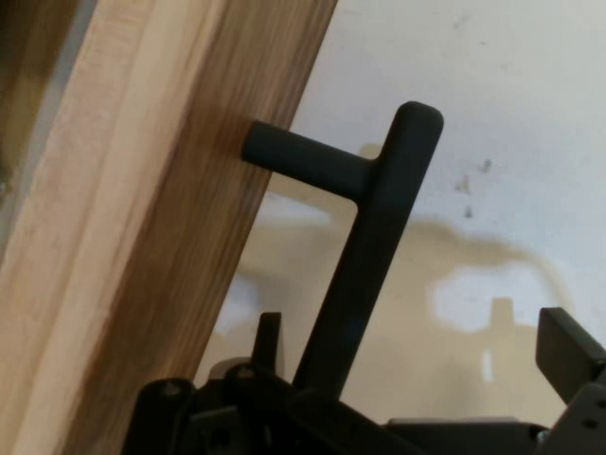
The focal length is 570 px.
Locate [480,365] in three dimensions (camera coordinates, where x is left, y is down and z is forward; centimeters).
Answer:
(-7.0, 5.5, 22.8)

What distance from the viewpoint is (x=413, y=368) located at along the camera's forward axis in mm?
232

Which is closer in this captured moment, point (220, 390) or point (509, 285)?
point (220, 390)

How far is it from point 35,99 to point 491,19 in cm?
20.3

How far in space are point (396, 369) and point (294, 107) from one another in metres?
0.114

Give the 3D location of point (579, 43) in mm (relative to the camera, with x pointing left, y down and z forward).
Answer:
(-109, -73, 229)

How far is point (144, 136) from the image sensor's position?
0.128 m

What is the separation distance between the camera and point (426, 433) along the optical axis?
0.109 meters

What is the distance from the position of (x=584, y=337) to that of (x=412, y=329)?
0.088 m

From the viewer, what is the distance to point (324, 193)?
0.786 feet

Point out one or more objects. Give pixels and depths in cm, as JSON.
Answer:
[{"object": "black drawer handle", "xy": [365, 245], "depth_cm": 16.9}]

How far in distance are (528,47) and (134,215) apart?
17.8 cm

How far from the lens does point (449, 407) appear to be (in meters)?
0.229

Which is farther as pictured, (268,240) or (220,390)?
(268,240)

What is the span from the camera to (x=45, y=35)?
26.4 centimetres

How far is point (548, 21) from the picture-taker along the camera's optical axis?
23.1 centimetres

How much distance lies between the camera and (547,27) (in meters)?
0.231

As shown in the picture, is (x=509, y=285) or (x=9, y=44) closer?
(x=509, y=285)
